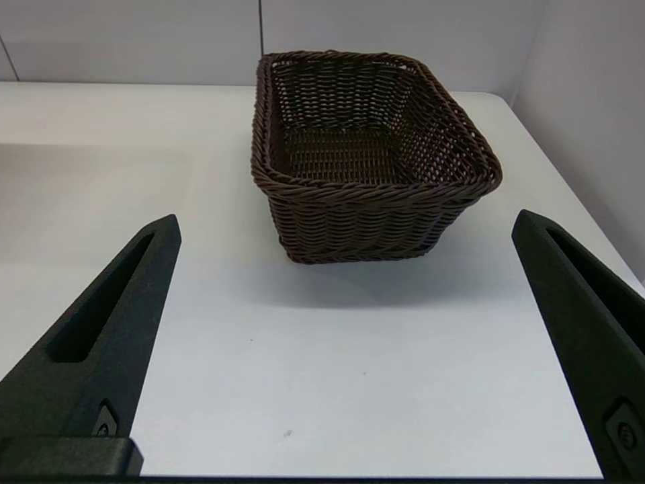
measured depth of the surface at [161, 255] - 10.7 cm.
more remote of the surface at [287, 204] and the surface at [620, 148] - The surface at [620, 148].
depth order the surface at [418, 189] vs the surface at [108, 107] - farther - The surface at [108, 107].
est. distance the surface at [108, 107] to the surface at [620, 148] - 66.9 cm.
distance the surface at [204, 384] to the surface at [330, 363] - 8.9 cm.
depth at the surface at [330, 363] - 31.1 cm.
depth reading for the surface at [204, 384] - 29.4 cm.
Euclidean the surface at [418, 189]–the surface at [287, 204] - 9.8 cm.
